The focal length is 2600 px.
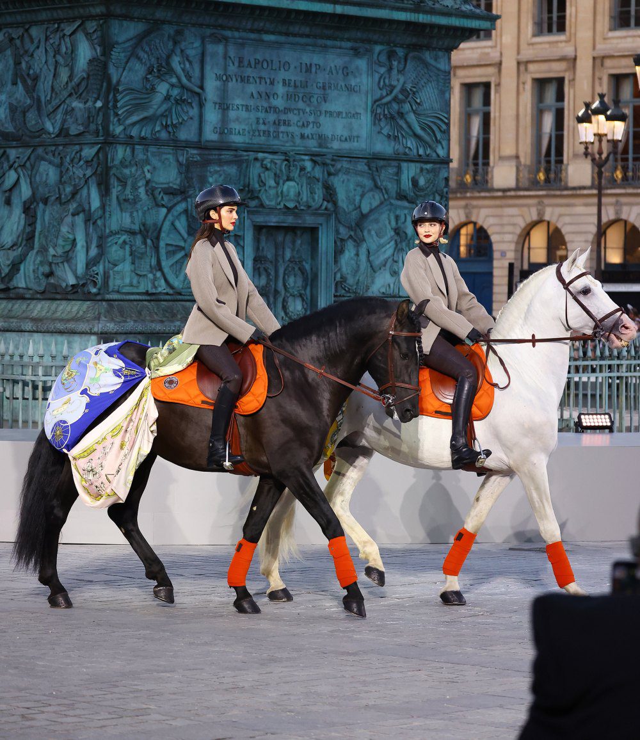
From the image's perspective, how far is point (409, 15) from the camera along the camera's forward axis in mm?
30447

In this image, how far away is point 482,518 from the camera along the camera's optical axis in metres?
16.5

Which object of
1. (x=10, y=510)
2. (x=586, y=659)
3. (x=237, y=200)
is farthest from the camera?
(x=10, y=510)

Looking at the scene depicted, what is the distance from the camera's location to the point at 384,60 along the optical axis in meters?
30.9

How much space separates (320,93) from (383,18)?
120 centimetres

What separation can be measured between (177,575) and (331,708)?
7.06 meters

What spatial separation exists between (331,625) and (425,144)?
57.9 ft

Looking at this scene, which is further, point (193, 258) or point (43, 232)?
point (43, 232)

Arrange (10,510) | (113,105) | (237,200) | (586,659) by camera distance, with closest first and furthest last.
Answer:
1. (586,659)
2. (237,200)
3. (10,510)
4. (113,105)

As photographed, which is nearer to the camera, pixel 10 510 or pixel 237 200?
pixel 237 200

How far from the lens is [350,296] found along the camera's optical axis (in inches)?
1199

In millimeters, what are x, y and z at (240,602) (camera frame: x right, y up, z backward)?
(-470, -1384, -15469)

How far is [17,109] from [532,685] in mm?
23668

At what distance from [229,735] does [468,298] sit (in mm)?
7146

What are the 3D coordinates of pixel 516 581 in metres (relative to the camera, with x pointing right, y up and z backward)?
(1.34, -1.44, -17.70)

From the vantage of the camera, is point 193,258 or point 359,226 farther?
point 359,226

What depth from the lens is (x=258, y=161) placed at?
29387 mm

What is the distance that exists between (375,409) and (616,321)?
1.72 meters

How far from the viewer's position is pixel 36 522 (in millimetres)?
15999

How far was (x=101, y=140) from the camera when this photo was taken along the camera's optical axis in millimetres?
27965

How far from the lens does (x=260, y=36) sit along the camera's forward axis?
1152 inches

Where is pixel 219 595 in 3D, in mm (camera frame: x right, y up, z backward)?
(-643, -1439, -16580)

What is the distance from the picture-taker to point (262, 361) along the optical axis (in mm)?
15598
